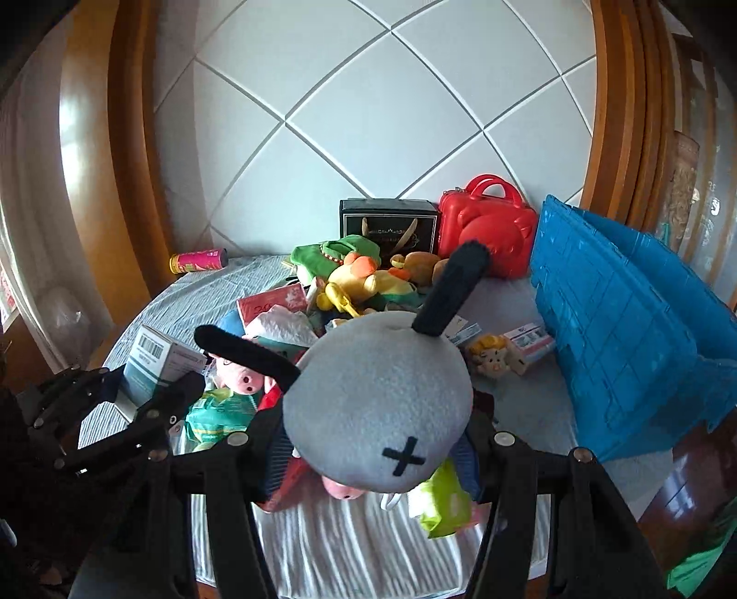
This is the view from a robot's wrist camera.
<question>Find the depth of the pink can near (197, 260). Give it in m. A rough figure will do. Number only.</question>
<answer>0.76</answer>
<question>How much further from the camera does the red bear-shaped case near (488, 230) appear to be than the point at (604, 380) (m)? A rough figure will do. Number only.</question>
<answer>0.39</answer>
<question>depth check: the black box near (387, 226) vs the point at (489, 462), which is farther</question>
<answer>black box near (387, 226)</answer>
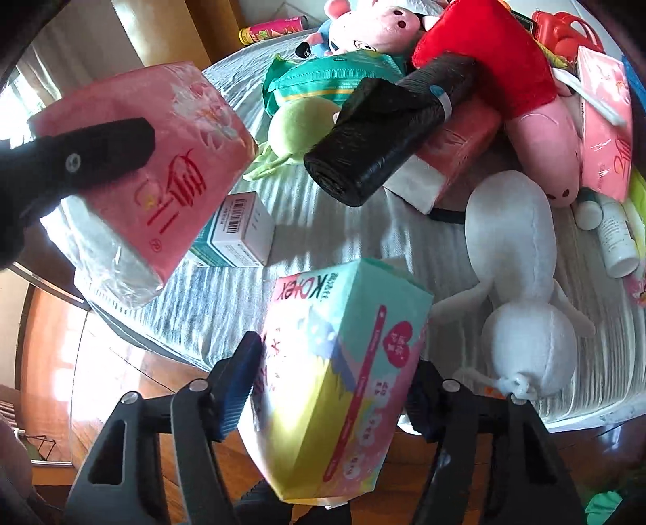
<question>Find the depth of the pastel Kotex box near (343, 355). Give it in m. A rough figure will do. Number only.</question>
<answer>0.07</answer>
<question>How much further from the camera does the small white box near (238, 230) appear to be than the point at (347, 393) (m)? A rough figure will do. Number only.</question>
<answer>0.05</answer>
<question>depth check: the point at (340, 174) vs the point at (280, 461), which is farther</question>
<answer>point at (340, 174)</answer>
